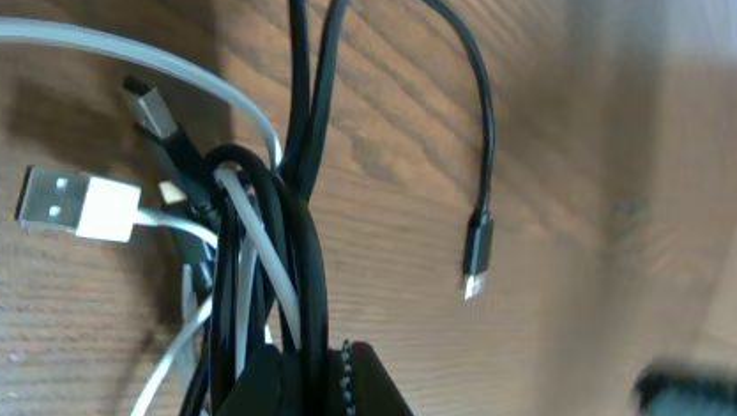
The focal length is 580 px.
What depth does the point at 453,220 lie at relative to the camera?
28.2 cm

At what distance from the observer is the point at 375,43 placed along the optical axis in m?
0.206

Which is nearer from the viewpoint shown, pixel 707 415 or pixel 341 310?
pixel 707 415

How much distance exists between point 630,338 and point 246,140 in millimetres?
542

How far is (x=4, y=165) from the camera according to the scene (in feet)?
0.407

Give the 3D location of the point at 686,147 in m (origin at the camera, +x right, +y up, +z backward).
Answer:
(0.299, 0.058, -0.566)

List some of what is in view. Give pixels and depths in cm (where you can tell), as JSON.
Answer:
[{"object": "small free plug", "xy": [472, 252], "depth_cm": 30.2}, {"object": "white cable", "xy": [83, 39]}, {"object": "USB plug", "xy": [75, 200], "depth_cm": 13.7}]

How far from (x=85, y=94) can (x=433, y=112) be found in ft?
0.484

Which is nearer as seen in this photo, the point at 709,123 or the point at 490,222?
the point at 490,222

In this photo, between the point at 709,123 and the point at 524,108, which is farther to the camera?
the point at 709,123

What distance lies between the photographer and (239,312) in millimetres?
109

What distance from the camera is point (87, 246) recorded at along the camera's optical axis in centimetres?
14.6

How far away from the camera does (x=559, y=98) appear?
1.089ft

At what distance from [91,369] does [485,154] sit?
199 mm

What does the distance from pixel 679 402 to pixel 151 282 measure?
0.529ft

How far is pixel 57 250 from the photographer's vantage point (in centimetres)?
14.0

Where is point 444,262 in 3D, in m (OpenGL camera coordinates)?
(0.036, -0.026, -0.288)

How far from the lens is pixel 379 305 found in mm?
255
